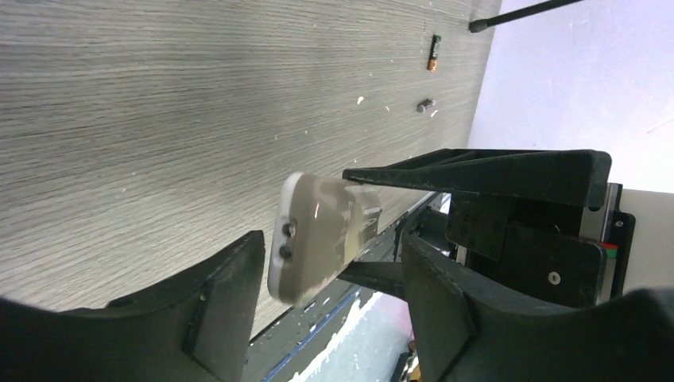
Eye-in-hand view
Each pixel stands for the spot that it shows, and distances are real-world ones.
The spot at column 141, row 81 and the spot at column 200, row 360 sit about 14.0 cm from each other.
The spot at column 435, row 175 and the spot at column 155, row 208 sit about 15.0 cm from each other.
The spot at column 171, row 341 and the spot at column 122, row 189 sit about 13.6 cm from each other.
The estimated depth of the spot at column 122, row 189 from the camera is 16.8 cm.
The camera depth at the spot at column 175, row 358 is 6.2 cm.
